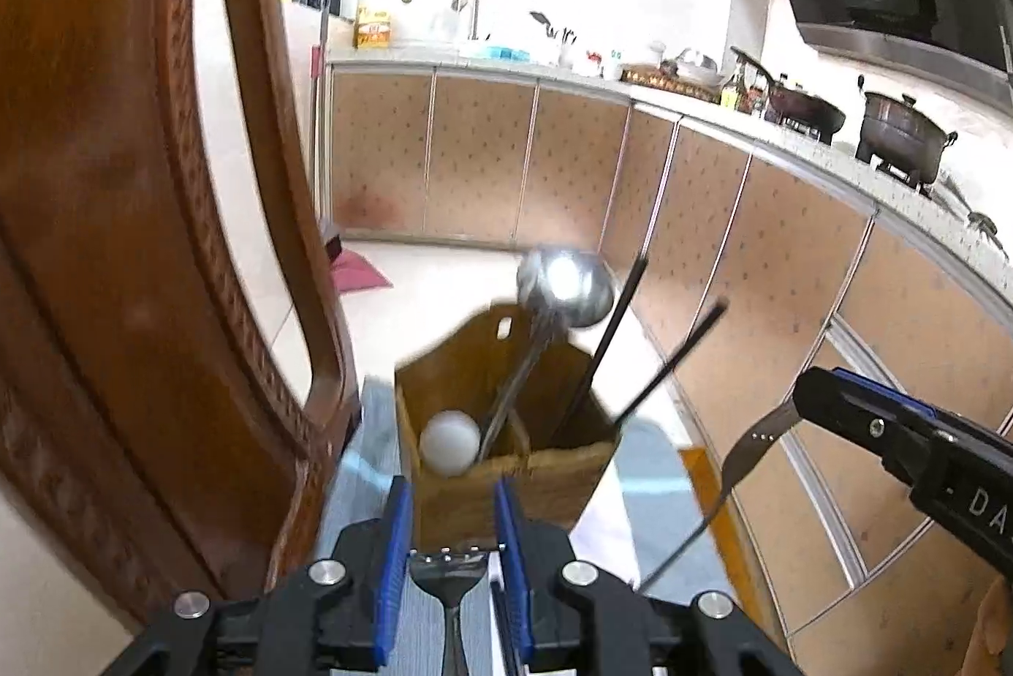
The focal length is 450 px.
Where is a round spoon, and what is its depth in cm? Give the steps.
Pixel: (449, 441)
Endpoints: (425, 425), (475, 460)
Size in pixels = sqrt((475 - 425)^2 + (460 - 425)^2) = 61 px
Real size: about 3.5 cm
Distance from the camera = focal length * real size / size in pixels = 450 * 3.5 / 61 = 25.8 cm
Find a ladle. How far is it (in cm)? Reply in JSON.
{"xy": [563, 279], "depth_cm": 27.3}
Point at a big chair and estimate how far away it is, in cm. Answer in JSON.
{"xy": [85, 260], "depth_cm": 11.2}
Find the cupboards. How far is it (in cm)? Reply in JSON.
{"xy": [779, 290], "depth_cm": 73.8}
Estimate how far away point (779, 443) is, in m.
0.726
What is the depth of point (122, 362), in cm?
13.4
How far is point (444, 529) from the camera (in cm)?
31.9
